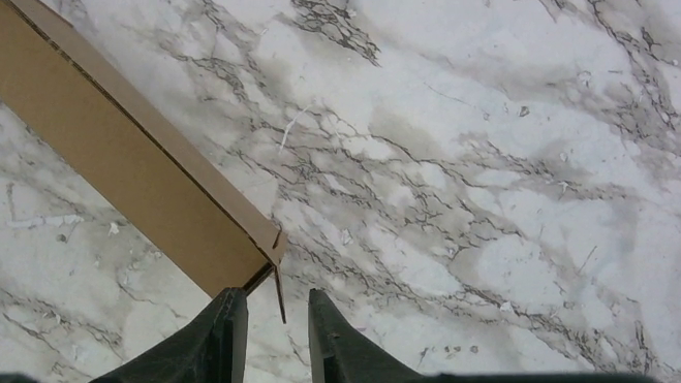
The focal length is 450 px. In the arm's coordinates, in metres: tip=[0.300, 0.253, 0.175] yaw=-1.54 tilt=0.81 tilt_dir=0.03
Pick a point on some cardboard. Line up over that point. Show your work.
Cardboard: at (10, 39)
Going straight down, the gripper lands at: (287, 254)
Gap right in the image ~ -0.098 m
Gap up in the image ~ 0.094 m
Image right, in the arm's axes = (cos(yaw), sin(yaw)) = (cos(-1.54), sin(-1.54)) = (0.031, -1.000)
Image up, in the arm's axes = (-sin(yaw), cos(yaw)) = (1.000, 0.031)
Move = gap right * image right + gap up * image up = -0.098 * (0.031, -1.000) + 0.094 * (1.000, 0.031) = (0.091, 0.101) m
Target = tip + move = (0.300, 0.253) + (0.091, 0.101) = (0.391, 0.354) m
Distance to move = sqrt(0.091**2 + 0.101**2) = 0.136 m
Lined up before moving (within 0.02 m)? 0.136 >= 0.02, so no
